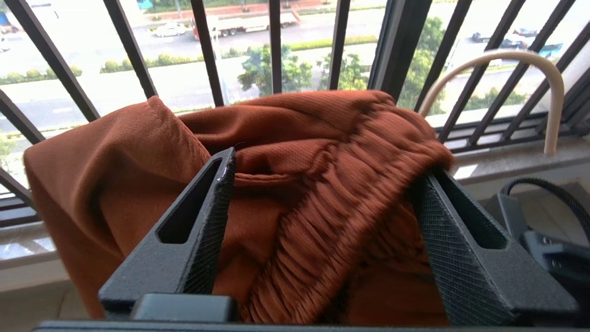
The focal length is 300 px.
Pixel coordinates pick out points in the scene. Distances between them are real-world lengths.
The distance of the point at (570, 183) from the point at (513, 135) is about 33cm.
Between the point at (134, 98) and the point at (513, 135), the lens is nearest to the point at (134, 98).
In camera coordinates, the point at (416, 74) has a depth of 78cm.
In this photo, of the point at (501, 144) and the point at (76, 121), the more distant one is the point at (501, 144).
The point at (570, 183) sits 112cm from the camera.
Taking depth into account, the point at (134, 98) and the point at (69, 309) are 74cm apart.
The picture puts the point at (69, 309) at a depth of 94cm.
